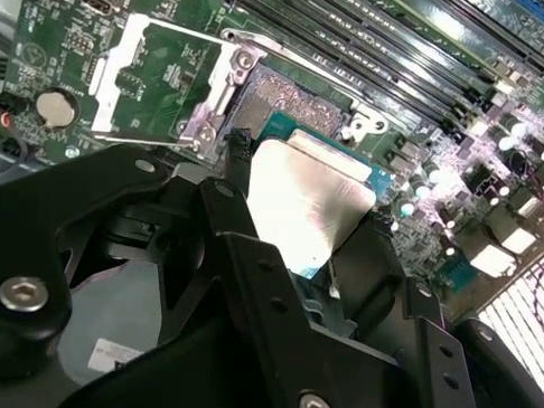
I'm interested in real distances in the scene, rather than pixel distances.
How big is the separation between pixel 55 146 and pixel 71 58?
2.15 inches

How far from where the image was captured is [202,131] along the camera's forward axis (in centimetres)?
24.5

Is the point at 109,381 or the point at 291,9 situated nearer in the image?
the point at 109,381

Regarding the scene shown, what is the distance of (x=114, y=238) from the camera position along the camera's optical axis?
100 mm

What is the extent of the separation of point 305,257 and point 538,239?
0.175 metres

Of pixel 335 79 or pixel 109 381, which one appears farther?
pixel 335 79

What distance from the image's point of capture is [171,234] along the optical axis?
0.105 meters

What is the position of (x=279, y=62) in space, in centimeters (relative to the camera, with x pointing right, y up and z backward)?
(0.4, 7.3, -23.1)

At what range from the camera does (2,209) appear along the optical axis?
72 mm

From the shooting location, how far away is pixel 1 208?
72 mm

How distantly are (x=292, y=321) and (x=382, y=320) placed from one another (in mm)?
50

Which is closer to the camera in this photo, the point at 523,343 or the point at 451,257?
the point at 523,343

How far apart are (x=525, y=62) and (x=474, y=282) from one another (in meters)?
0.139

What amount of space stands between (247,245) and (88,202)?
0.031 meters

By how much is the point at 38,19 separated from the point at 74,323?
151 millimetres

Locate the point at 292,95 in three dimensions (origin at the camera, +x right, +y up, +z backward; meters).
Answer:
(0.011, 0.057, -0.238)

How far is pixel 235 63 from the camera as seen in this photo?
22.8 centimetres

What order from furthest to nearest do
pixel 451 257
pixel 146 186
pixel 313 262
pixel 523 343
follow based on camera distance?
pixel 451 257
pixel 523 343
pixel 313 262
pixel 146 186

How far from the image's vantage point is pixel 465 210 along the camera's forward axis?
0.281 m

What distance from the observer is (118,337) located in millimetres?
202

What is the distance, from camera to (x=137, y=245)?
0.337 feet

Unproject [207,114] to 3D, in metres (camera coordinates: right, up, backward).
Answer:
(-0.035, 0.048, -0.243)

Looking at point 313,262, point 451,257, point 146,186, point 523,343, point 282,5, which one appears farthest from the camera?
point 451,257
